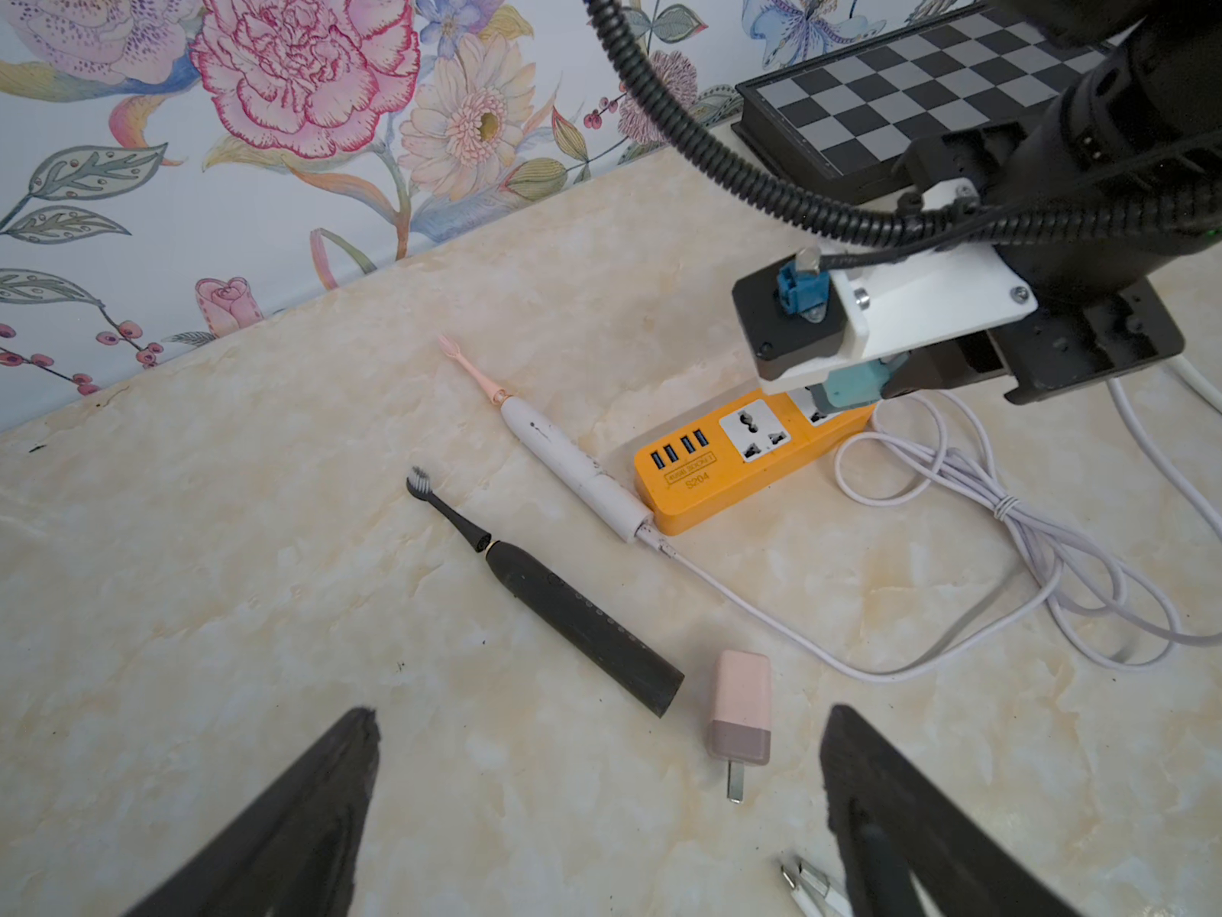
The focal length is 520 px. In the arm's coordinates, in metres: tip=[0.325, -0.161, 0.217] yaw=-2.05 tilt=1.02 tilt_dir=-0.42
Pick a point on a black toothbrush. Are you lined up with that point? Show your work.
Black toothbrush: pixel (632, 663)
Where the gripper would land if lowered straight down: (642, 769)
Gap right in the image ≈ -0.003 m
Gap up in the image ≈ 0.045 m
Image right, in the arm's axes = (cos(yaw), sin(yaw)) = (cos(-2.05), sin(-2.05)) = (-0.461, -0.887)
Image up, in the arm's axes = (-sin(yaw), cos(yaw)) = (0.887, -0.461)
Move = gap right × image right + gap up × image up = -0.003 × (-0.461, -0.887) + 0.045 × (0.887, -0.461) = (0.041, -0.018) m
Target = tip + move = (0.325, -0.161) + (0.041, -0.018) = (0.366, -0.179) m
Distance to move = √(0.041² + (-0.018)²) = 0.045 m
Lined up (within 0.02 m)? 0.045 ≥ 0.02, so no
